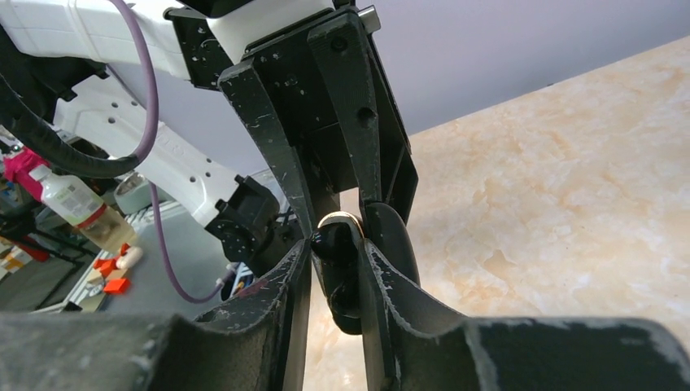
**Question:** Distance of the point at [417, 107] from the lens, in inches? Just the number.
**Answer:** 27.2

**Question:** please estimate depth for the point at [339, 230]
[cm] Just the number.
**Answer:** 14.8

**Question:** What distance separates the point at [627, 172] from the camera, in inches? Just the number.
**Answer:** 15.8

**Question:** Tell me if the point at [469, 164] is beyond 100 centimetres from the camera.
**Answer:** Nope.

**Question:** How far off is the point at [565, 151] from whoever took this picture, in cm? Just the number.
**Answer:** 46.4

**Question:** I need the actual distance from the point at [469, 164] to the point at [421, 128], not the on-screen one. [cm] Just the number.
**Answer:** 21.5

